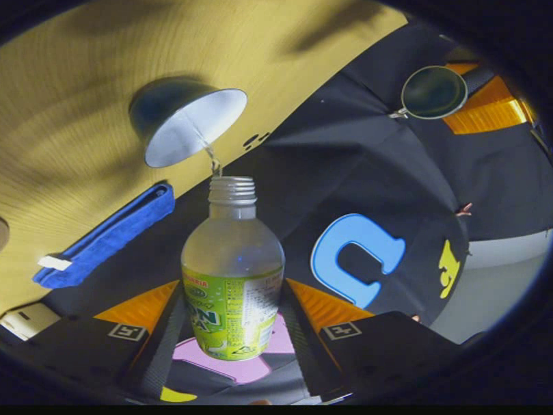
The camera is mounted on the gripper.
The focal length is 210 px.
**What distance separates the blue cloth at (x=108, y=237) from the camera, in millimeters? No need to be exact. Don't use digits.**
two hundred seventy-four millimetres

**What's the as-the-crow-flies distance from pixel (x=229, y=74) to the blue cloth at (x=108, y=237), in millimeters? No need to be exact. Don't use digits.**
three hundred sixty-two millimetres

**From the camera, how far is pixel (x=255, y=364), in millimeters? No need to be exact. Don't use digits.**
three hundred forty-one millimetres

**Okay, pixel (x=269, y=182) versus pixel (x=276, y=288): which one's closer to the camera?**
pixel (x=276, y=288)

